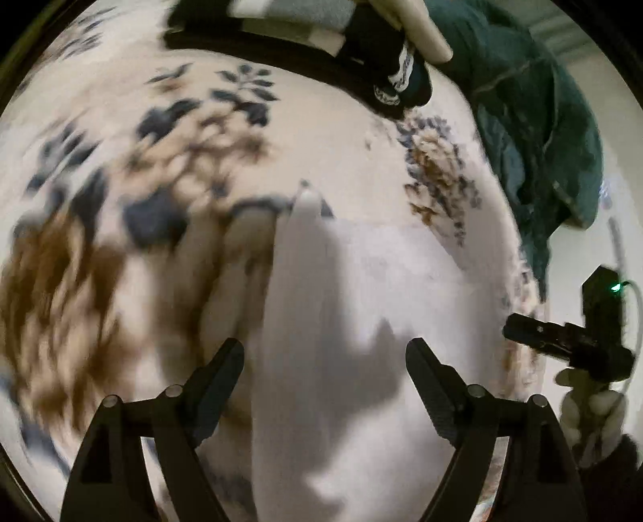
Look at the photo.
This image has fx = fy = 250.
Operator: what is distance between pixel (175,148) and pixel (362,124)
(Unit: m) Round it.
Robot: About 0.19 meters.
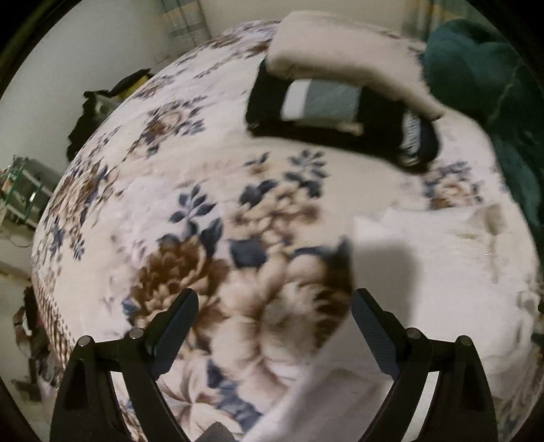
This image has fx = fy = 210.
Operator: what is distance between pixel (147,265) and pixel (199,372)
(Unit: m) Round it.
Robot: About 0.16 meters.
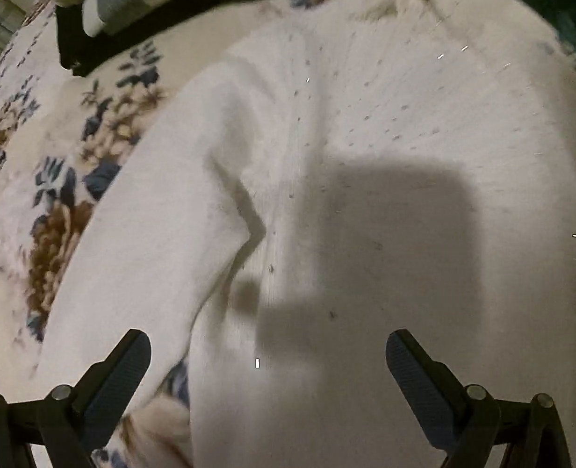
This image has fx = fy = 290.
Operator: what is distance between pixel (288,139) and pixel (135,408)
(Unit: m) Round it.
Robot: About 0.24 meters.
